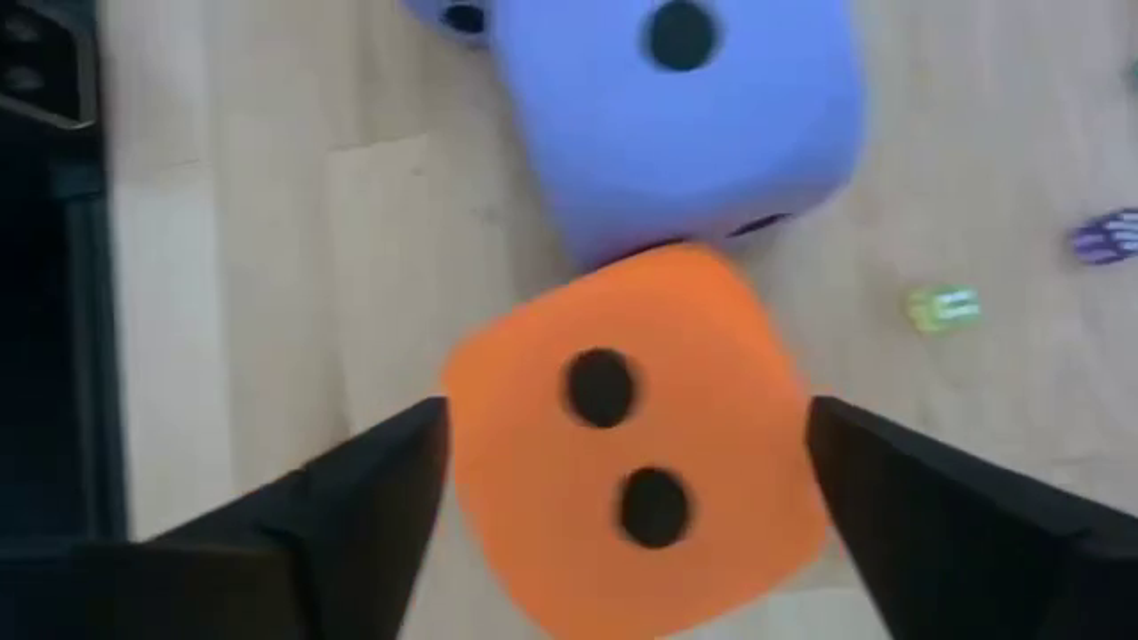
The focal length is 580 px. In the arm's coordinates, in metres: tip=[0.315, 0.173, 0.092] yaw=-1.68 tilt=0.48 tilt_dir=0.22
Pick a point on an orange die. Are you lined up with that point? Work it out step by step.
Orange die: at (633, 443)
Spot straight below the gripper: (635, 414)
Offset right in the picture: about 0.000 m
Offset up in the picture: about -0.006 m
Picture right, in the arm's axes = (cos(yaw), sin(yaw)) = (cos(-1.68), sin(-1.68)) = (-0.109, -0.994)
Picture up, in the arm's axes = (-sin(yaw), cos(yaw)) = (0.994, -0.109)
Move = offset right * picture right + offset up * picture up = 0.000 * (-0.109, -0.994) + (-0.006) * (0.994, -0.109) = (-0.006, 0.001) m
Goal = tip + move = (0.315, 0.173) + (-0.006, 0.001) = (0.309, 0.174) m
Distance to move = sqrt((-0.006)^2 + 0.001^2) = 0.006 m
Lined up (within 0.02 m)? 0.006 < 0.02, so yes
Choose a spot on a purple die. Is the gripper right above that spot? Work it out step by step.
Purple die: at (685, 107)
Spot straight below the gripper: (635, 414)
Offset right in the picture: about 0.013 m
Offset up in the picture: about 0.069 m
Picture right, in the arm's axes = (cos(yaw), sin(yaw)) = (cos(-1.68), sin(-1.68)) = (-0.109, -0.994)
Picture up, in the arm's axes = (-sin(yaw), cos(yaw)) = (0.994, -0.109)
Move = offset right * picture right + offset up * picture up = 0.013 * (-0.109, -0.994) + 0.069 * (0.994, -0.109) = (0.067, -0.020) m
Goal = tip + move = (0.315, 0.173) + (0.067, -0.020) = (0.382, 0.153) m
Distance to move = sqrt(0.067^2 + (-0.020)^2) = 0.070 m
Lined up (within 0.02 m)? 0.070 >= 0.02, so no
